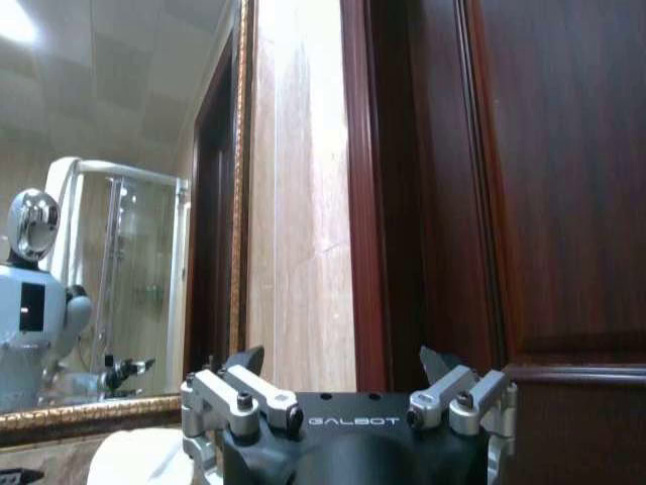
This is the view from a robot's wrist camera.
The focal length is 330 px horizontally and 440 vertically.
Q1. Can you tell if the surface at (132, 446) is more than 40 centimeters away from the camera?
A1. yep

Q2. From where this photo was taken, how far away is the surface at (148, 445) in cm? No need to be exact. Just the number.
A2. 55

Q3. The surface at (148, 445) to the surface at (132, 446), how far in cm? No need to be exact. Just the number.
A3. 3

